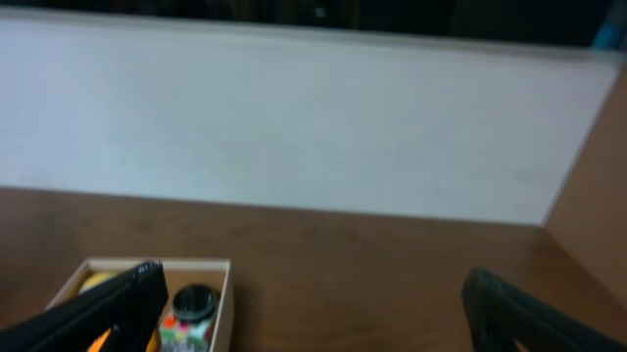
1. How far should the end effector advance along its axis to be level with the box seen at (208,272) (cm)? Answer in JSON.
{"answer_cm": 24.6}
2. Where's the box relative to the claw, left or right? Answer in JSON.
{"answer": "left"}
